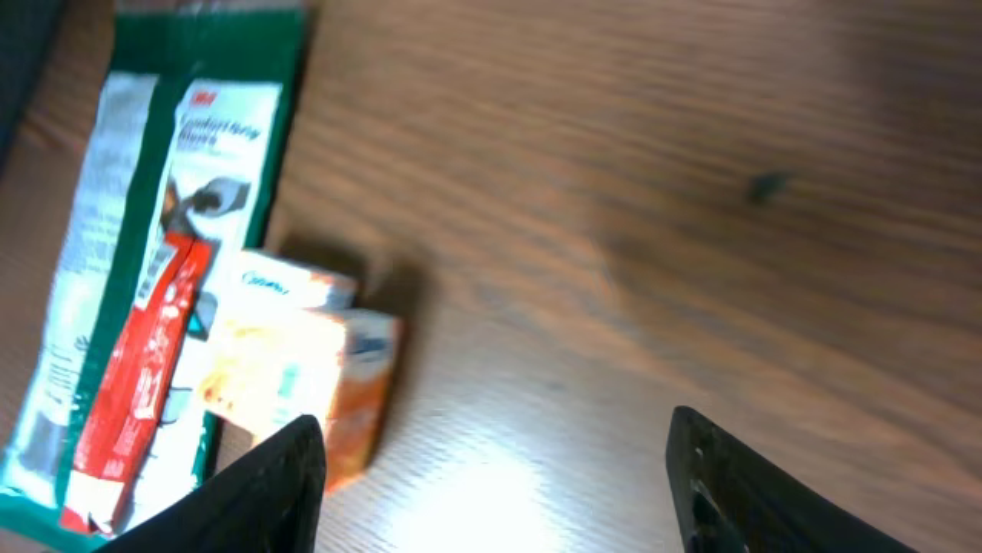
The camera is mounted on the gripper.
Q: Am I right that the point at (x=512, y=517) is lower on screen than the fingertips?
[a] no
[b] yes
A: b
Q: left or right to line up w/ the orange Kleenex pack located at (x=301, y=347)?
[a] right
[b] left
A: b
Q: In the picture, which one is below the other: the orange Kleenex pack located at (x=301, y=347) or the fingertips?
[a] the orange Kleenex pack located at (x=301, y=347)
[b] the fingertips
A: b
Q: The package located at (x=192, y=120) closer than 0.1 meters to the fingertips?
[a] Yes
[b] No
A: b
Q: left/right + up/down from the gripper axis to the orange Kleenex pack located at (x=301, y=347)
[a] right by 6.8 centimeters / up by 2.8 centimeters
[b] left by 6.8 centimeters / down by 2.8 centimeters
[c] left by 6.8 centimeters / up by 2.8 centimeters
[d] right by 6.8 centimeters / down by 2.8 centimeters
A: b
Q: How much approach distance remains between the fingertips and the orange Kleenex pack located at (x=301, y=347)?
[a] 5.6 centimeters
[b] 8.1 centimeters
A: b
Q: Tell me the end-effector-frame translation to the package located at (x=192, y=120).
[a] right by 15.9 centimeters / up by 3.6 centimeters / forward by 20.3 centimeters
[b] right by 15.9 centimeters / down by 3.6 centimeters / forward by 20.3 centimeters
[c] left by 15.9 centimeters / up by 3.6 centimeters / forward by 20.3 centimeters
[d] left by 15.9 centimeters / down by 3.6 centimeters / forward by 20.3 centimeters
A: c
